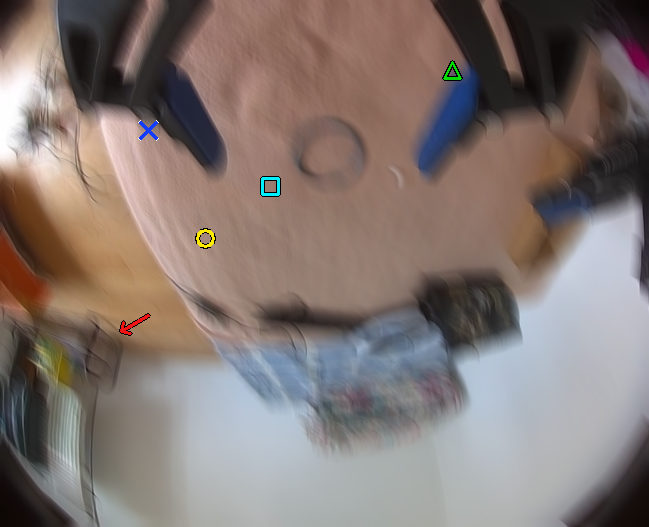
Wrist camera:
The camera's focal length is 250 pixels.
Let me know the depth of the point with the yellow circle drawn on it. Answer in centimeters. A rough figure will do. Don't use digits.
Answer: thirty-one centimetres
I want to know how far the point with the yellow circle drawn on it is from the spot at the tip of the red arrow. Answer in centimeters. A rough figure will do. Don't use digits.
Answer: one hundred fifty-five centimetres
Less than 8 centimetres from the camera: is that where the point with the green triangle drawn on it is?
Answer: no
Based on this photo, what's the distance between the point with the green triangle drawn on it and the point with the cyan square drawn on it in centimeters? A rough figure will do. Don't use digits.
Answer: twenty-four centimetres
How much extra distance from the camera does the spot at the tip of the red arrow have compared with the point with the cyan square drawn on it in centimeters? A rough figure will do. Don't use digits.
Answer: ninety centimetres
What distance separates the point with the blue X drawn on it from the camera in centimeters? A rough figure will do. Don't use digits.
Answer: twenty centimetres
